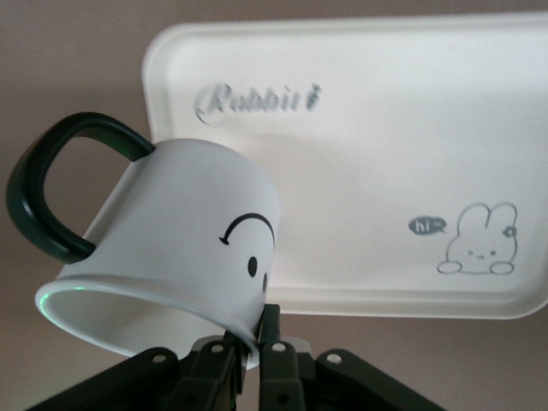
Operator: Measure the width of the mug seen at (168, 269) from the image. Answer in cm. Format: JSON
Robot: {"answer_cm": 10.0}
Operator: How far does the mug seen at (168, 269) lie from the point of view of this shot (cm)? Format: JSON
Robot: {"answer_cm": 11.4}
